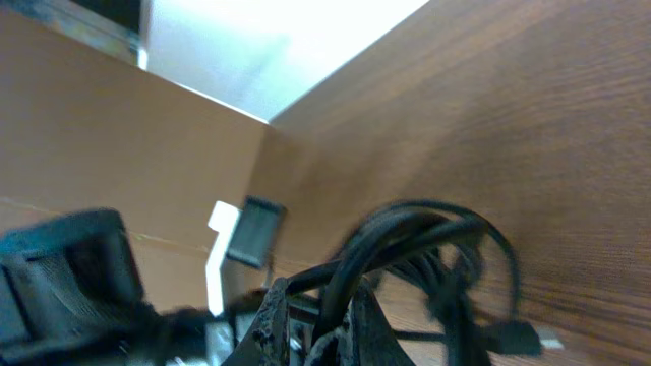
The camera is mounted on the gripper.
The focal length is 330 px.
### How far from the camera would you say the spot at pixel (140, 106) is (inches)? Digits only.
34.1

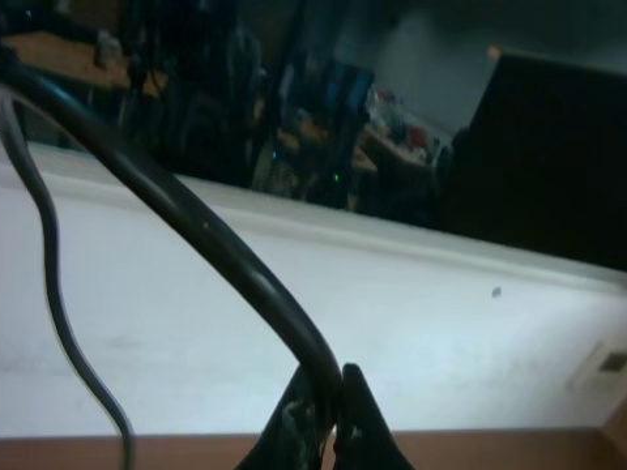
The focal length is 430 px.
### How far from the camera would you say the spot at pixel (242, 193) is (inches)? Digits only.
21.4

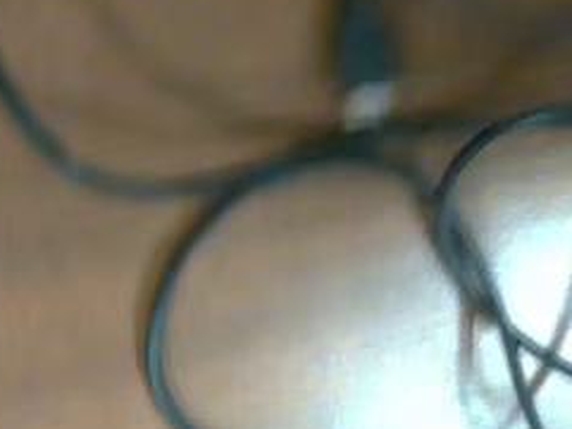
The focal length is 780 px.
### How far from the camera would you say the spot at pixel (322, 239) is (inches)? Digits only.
11.7

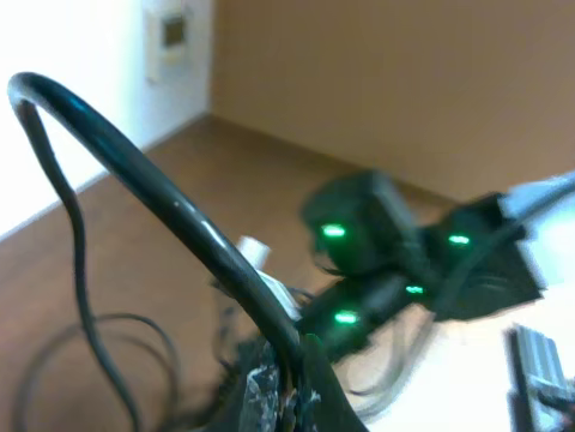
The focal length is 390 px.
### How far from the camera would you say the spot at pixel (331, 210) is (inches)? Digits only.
11.1

